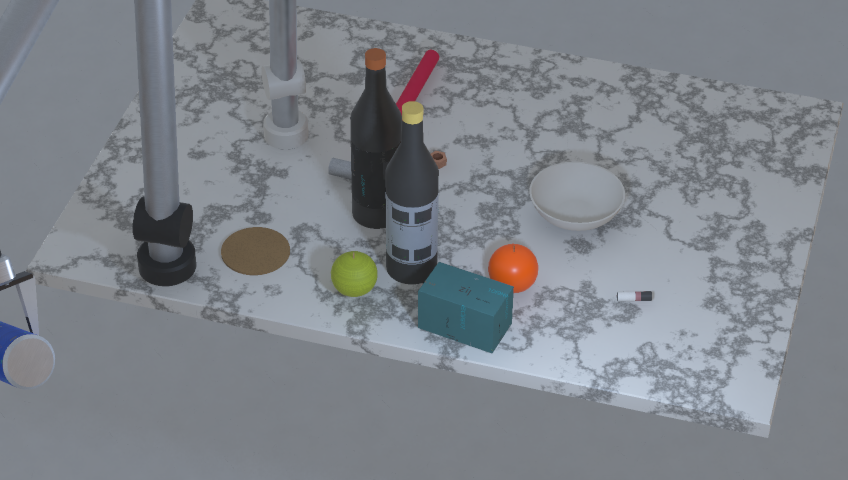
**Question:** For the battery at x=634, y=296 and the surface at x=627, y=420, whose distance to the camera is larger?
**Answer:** The surface at x=627, y=420.

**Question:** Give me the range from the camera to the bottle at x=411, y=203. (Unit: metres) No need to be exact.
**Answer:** 3.0 meters.

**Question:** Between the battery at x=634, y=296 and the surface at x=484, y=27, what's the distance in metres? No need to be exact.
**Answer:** 2.2 meters.

